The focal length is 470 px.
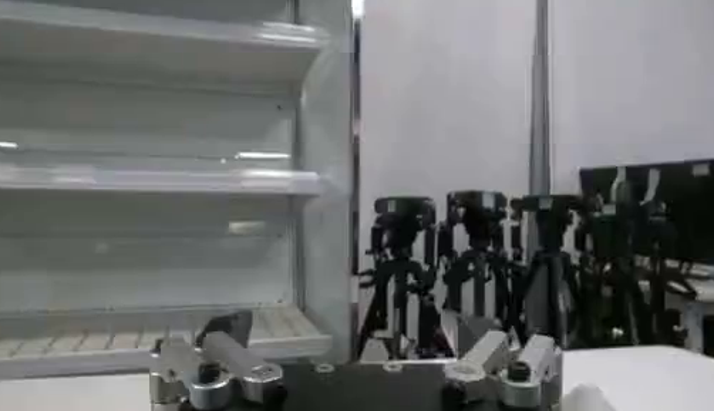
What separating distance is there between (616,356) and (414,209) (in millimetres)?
570

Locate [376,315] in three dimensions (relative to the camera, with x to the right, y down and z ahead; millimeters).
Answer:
(53, 319, 1376)

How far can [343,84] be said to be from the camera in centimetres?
104.3

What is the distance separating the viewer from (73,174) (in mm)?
922

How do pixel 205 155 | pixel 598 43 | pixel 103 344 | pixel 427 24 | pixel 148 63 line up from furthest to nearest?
1. pixel 598 43
2. pixel 427 24
3. pixel 205 155
4. pixel 148 63
5. pixel 103 344

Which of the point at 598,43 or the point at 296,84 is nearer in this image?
the point at 296,84

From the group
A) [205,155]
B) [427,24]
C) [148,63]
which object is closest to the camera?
[148,63]

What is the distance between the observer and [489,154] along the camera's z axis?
1975 mm

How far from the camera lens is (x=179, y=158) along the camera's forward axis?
1.36 m

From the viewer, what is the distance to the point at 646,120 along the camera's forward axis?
2.26m

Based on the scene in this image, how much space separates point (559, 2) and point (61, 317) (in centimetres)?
224.8

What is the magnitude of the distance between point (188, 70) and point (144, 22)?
26.8 cm

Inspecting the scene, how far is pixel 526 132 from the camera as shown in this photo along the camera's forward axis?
2.05 metres

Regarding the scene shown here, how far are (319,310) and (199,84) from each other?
29.83 inches

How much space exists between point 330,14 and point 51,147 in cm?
84.2

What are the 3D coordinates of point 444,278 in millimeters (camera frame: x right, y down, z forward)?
(237, 199, 1311)

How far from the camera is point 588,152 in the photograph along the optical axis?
2.15 metres

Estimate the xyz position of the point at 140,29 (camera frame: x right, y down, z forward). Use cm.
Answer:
(-49.2, -39.9, 102.4)

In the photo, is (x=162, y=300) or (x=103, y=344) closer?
(x=103, y=344)

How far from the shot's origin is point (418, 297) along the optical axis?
1.21 meters

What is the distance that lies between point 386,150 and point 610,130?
1110mm

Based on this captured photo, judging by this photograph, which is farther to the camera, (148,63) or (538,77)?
(538,77)

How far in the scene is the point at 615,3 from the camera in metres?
2.23
